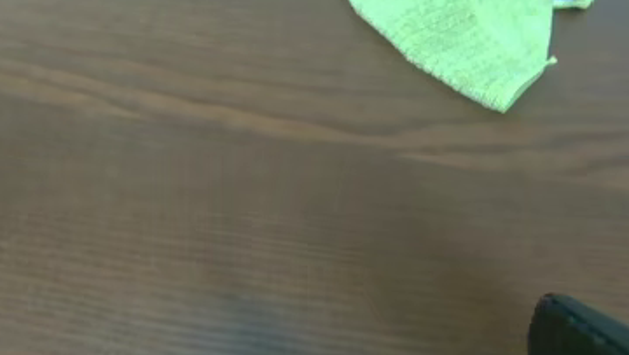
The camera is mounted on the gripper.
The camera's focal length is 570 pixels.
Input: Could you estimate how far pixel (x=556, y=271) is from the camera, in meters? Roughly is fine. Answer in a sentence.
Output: Pixel (x=556, y=271) has a depth from the camera of 0.30 m.
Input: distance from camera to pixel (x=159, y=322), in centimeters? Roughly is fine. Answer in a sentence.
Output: The camera sees pixel (x=159, y=322) at a depth of 24 cm.
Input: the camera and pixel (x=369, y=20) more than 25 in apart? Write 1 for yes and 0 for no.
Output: 0
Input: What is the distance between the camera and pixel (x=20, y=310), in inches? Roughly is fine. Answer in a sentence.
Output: Pixel (x=20, y=310) lies at roughly 9 in from the camera.
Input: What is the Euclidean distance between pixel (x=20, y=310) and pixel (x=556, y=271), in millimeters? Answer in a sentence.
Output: Taking depth into account, pixel (x=20, y=310) and pixel (x=556, y=271) are 250 mm apart.
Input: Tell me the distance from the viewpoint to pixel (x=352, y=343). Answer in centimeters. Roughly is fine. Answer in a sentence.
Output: Pixel (x=352, y=343) appears at a camera distance of 25 cm.
